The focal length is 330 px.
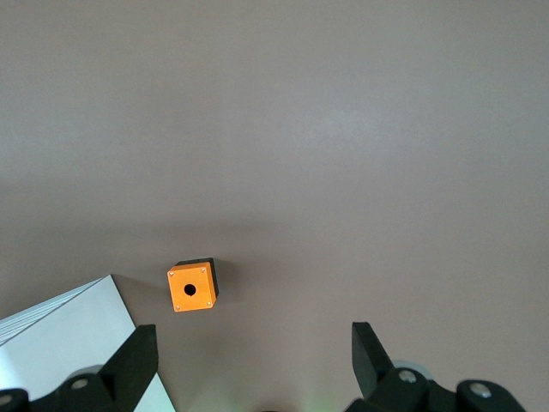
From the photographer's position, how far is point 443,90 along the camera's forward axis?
0.596 m

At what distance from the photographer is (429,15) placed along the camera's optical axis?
0.581 m

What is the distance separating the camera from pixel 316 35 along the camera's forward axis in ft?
1.937

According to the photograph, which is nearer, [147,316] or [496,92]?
[496,92]

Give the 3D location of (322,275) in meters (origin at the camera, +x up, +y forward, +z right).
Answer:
(-0.133, 0.646, 0.088)

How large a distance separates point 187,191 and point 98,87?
0.253 meters

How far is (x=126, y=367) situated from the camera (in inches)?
4.65

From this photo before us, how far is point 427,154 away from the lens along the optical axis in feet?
2.007

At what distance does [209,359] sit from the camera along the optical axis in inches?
26.55

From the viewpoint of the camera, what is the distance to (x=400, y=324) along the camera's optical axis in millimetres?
655

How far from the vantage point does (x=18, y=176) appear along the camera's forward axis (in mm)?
634

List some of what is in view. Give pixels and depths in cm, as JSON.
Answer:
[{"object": "cabinet", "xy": [60, 335], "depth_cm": 46.9}]

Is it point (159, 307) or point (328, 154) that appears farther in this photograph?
point (159, 307)

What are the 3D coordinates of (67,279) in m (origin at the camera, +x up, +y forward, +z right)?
(-0.144, 0.658, -0.419)

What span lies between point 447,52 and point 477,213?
0.981ft

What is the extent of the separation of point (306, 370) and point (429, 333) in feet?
0.842

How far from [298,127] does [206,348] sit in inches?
18.69
